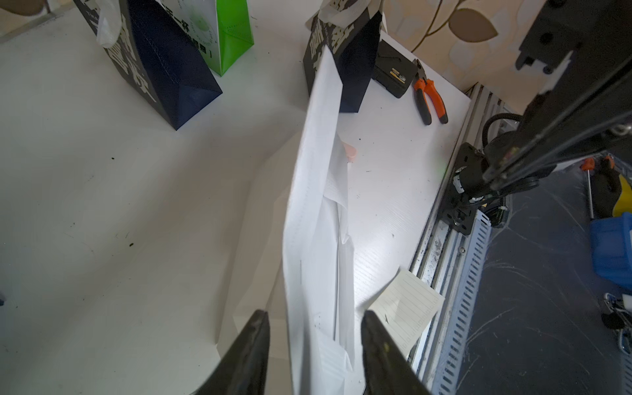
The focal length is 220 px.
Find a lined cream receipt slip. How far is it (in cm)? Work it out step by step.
Location: (409, 302)
Edge pixels: (380, 294), (425, 327)
Span in the image = √((425 - 380)² + (327 - 294)²) = 56 px
Real span ≈ 8.7 cm
Distance from the camera = focal length · real span / span in the image = 220 · 8.7 / 56 = 34.2 cm
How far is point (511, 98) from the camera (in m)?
0.577
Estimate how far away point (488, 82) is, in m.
0.579
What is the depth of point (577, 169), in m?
0.567
